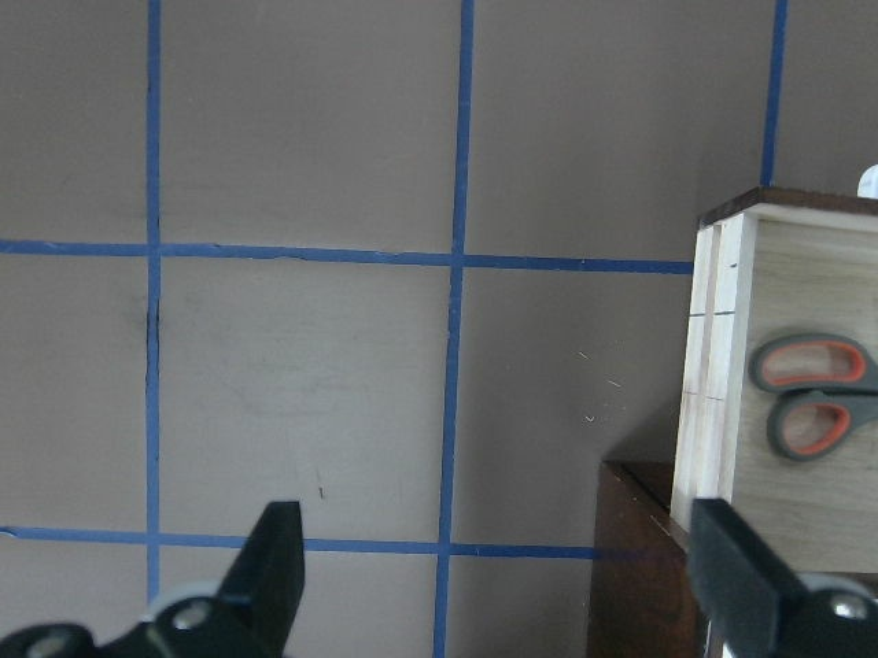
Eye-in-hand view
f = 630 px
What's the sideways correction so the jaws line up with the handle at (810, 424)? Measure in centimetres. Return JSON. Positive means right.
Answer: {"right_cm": 22.0}
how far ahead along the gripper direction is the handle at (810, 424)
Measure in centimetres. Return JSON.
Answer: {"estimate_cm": 23.8}
